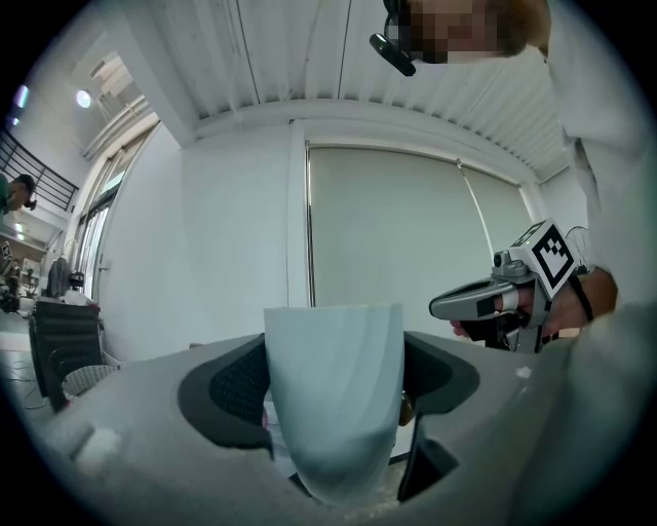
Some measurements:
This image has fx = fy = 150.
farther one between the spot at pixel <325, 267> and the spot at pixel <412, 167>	The spot at pixel <412, 167>.
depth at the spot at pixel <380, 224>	107.5 cm.
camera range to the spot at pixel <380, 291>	98.0 cm.
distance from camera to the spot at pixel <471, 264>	106.2 cm.
